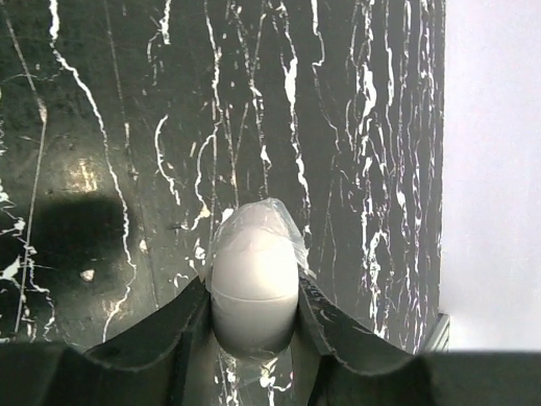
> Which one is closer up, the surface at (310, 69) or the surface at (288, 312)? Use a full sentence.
Comparing the surface at (310, 69) and the surface at (288, 312), the smaller distance from the camera belongs to the surface at (288, 312).
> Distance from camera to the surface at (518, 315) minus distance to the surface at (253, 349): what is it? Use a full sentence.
Seen from the camera, the surface at (518, 315) lies further off than the surface at (253, 349) by about 54.6 cm.
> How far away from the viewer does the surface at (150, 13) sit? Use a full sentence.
The range from the camera to the surface at (150, 13) is 17.0 cm.
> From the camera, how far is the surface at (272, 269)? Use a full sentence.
The surface at (272, 269) has a depth from the camera of 10.9 cm.
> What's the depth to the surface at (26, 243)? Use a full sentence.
Relative to the camera, the surface at (26, 243) sits at a depth of 13.3 cm.
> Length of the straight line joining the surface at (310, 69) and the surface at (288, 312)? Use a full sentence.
A straight line from the surface at (310, 69) to the surface at (288, 312) would be 20.7 cm long.
